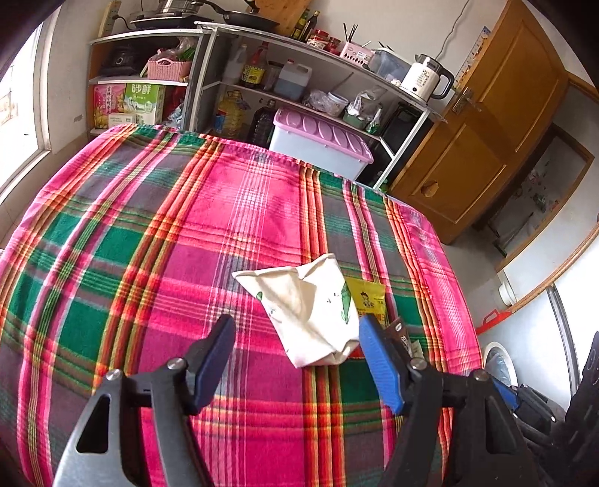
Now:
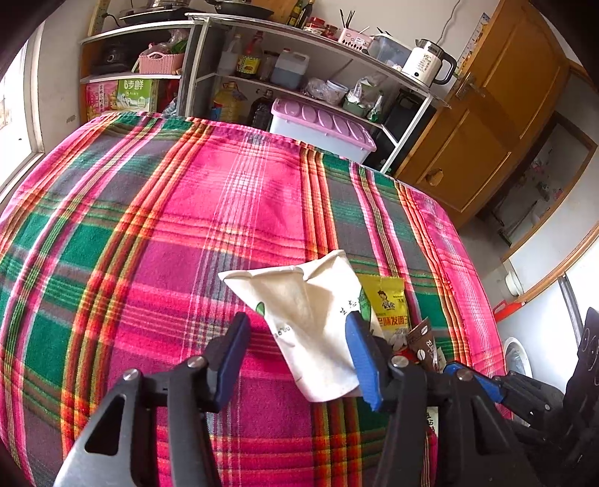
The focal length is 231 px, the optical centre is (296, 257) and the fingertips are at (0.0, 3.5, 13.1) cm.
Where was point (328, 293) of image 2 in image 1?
[315, 287]
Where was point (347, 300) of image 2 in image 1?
[332, 293]
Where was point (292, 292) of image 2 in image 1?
[287, 286]
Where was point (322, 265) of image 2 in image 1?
[315, 266]
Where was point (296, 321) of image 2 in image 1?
[290, 309]
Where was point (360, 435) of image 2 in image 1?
[342, 405]
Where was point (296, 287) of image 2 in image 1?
[291, 283]
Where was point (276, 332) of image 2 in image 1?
[271, 315]
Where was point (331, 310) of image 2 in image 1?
[316, 300]
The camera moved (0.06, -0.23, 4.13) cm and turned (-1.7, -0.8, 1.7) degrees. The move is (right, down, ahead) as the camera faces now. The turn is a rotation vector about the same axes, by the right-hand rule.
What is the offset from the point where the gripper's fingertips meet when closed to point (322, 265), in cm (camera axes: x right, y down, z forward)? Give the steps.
Same point in image 1: (315, 266)
Lens distortion: small
Corrected for the turn = (315, 266) rotated by (1.7, 0.8, -1.7) degrees = (318, 259)
Disparity in y = 259 − 265 = -6 px, too small to triangulate
Depth ≈ 14.1 cm
Right of the camera = (x − centre x) × depth / focal length = (322 − 296) × 14.1 / 231 = 1.6 cm
Down from the camera = (y − centre y) × depth / focal length = (265 − 257) × 14.1 / 231 = 0.5 cm
Offset = (right, down, depth) − fingertips = (1.6, 0.5, 14.1) − (0.0, 3.5, 13.1) = (1.6, -3.0, 1.0) cm
Would closing now pinch that exact spot? no
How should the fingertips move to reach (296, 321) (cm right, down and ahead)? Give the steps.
Same point in image 1: (290, 309)
Lens distortion: too large to triangulate
Depth ≈ 11.5 cm
Right of the camera = (x − centre x) × depth / focal length = (296 − 296) × 11.5 / 231 = 0.0 cm
Down from the camera = (y − centre y) × depth / focal length = (321 − 257) × 11.5 / 231 = 3.2 cm
Offset = (right, down, depth) − fingertips = (0.0, 3.2, 11.5) − (0.0, 3.5, 13.1) = (0.0, -0.3, -1.6) cm
Would closing now pinch that exact spot? yes
